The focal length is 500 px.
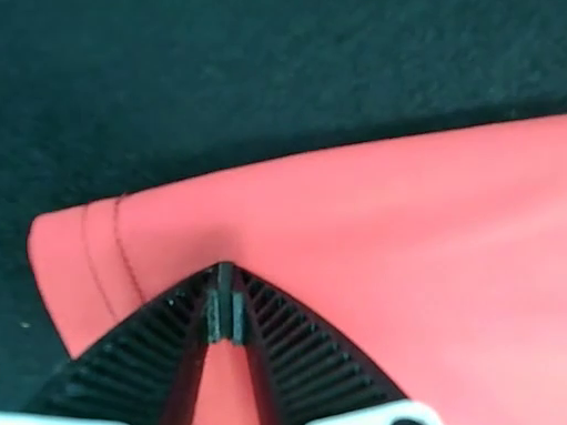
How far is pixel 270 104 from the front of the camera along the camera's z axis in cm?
14.3

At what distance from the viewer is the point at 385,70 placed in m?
0.14

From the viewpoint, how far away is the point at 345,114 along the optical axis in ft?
0.47

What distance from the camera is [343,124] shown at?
14.4 centimetres

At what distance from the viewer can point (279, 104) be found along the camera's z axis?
5.62 inches

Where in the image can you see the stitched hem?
[111,259]
